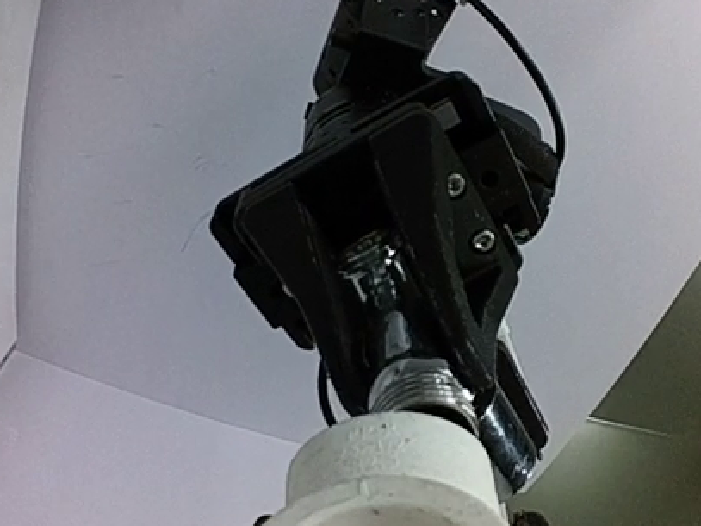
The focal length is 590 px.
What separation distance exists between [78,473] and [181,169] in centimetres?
48.1

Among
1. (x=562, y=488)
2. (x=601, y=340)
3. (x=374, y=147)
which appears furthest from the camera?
(x=562, y=488)

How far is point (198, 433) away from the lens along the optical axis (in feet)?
3.148

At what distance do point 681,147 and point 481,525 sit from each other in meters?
0.776

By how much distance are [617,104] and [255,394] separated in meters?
0.699

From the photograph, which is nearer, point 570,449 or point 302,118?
point 302,118

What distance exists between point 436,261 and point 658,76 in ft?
2.178

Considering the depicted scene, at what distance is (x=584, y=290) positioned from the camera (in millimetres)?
818

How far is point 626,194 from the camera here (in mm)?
733

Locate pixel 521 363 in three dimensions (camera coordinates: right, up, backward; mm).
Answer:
(266, -159, -897)

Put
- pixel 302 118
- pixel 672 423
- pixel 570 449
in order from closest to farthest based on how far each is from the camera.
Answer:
pixel 302 118
pixel 570 449
pixel 672 423

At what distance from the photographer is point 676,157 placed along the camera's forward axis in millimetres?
698

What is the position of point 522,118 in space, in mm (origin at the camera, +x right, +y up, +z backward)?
(89, 76, -295)

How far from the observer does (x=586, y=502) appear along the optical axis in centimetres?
121.3

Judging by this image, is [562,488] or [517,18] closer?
[517,18]

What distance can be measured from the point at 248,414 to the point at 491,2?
742 mm

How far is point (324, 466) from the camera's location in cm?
8.2

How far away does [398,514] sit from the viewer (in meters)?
0.066

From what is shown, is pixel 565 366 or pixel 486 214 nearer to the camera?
pixel 486 214

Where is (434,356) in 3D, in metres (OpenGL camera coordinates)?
(0.018, -0.020, -0.125)

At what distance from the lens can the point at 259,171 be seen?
738 millimetres

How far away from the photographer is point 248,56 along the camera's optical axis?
25.95 inches

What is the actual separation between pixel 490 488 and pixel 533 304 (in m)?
0.789
